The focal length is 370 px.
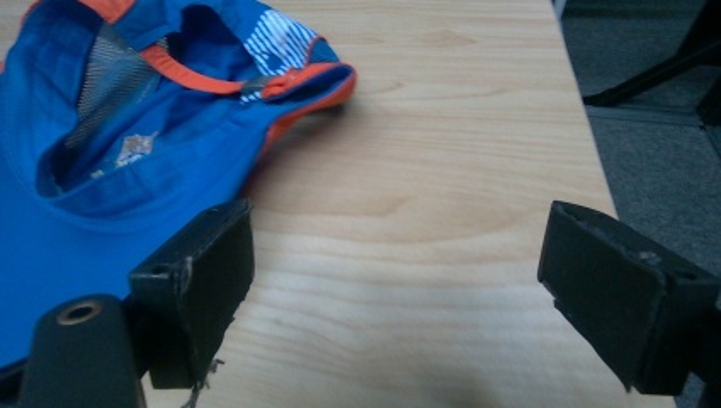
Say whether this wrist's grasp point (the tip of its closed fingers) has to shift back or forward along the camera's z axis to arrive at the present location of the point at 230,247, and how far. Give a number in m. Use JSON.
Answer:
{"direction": "back", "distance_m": 0.031}

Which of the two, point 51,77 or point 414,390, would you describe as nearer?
point 414,390

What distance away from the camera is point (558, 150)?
7.58 inches

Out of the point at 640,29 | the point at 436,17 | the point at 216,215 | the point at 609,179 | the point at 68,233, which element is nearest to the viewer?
the point at 216,215

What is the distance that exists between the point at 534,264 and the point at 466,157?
0.07 meters

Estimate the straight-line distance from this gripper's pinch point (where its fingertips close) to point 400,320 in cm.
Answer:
4.6

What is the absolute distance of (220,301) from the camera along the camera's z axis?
0.250ft

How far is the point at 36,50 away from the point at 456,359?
0.27 metres

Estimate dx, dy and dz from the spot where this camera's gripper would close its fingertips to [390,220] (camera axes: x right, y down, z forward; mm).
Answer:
(5, 1, 57)

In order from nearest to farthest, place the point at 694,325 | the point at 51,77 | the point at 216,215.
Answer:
the point at 694,325 < the point at 216,215 < the point at 51,77

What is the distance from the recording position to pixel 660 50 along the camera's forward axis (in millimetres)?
1373

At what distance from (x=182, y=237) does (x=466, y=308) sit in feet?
0.35

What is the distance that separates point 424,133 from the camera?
208mm

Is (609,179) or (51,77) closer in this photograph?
(51,77)

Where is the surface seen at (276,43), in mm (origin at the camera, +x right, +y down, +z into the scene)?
(-53, -103, 236)

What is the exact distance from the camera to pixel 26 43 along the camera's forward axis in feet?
0.68

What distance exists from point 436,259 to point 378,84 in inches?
5.39

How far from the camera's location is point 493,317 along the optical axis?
0.448ft

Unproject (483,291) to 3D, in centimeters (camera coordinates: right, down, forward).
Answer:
(4.8, 3.4, 14.4)

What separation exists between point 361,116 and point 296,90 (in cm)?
4.3

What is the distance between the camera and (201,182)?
0.547 feet

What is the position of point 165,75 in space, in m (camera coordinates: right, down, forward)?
(-0.126, -0.083, 0.239)

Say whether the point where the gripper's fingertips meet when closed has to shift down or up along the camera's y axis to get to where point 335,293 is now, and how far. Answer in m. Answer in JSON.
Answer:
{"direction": "down", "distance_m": 0.029}

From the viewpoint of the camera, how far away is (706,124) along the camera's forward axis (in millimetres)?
1096

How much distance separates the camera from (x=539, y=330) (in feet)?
0.43

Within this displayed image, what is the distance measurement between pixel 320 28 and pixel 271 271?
22.8 centimetres

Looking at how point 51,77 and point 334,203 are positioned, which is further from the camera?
point 51,77
